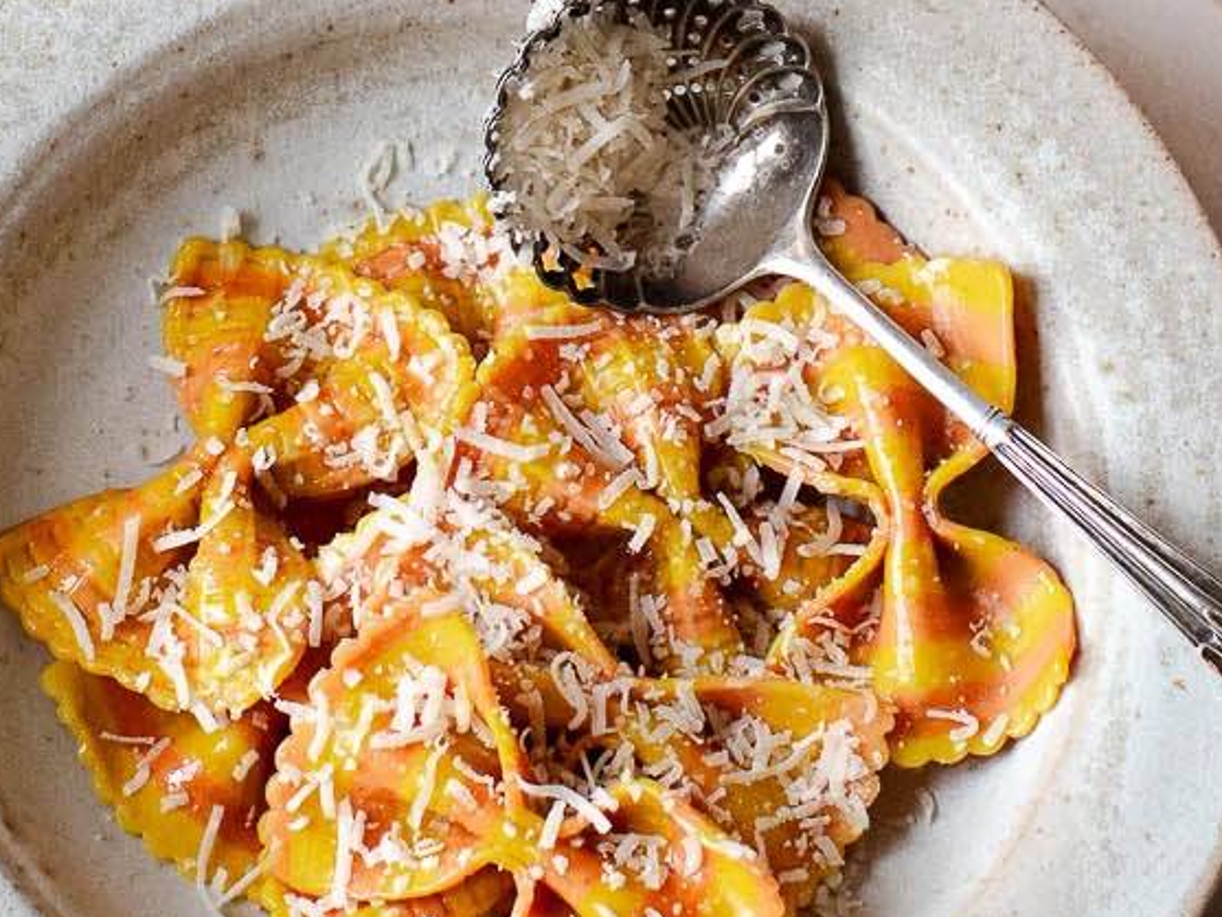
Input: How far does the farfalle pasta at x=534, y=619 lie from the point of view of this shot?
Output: That's 76.8 centimeters.
